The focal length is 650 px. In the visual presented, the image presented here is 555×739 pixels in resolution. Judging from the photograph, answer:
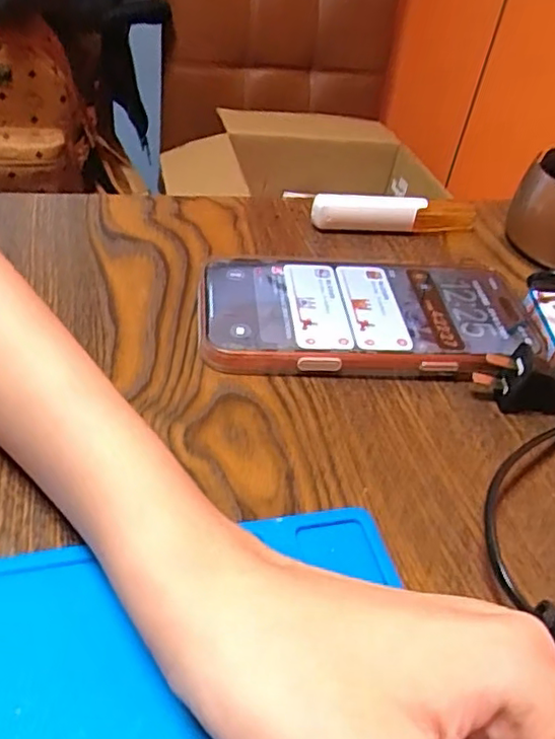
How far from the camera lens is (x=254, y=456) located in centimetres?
25.2

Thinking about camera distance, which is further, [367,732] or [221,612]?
[221,612]

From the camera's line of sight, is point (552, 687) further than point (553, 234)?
No

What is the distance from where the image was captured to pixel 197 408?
26.8cm

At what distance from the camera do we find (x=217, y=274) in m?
0.327

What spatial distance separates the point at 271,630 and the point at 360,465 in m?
0.119

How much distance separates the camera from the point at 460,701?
13.6 cm

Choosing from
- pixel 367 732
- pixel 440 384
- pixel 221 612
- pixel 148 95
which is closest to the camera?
pixel 367 732

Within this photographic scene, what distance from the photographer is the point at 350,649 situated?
0.141 metres

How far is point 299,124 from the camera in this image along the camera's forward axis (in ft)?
3.243

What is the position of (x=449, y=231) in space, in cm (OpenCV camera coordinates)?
(11.0, -8.8, 41.3)

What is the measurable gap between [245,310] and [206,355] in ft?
0.110

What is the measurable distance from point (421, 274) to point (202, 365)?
0.131 m

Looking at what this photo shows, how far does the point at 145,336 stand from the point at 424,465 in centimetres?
13.6

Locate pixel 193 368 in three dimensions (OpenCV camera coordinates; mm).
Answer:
(-38, 0, 288)

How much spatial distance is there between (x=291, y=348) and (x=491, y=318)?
0.350 feet

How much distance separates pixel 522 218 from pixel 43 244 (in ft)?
0.932

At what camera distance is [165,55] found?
3.844ft

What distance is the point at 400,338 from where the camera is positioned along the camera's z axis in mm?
301

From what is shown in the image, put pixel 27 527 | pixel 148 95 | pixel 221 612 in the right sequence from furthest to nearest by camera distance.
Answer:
pixel 148 95 → pixel 27 527 → pixel 221 612

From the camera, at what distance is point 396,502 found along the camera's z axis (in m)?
0.245

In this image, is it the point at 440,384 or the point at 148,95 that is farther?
the point at 148,95

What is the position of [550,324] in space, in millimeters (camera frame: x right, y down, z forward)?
(135, -22, 318)
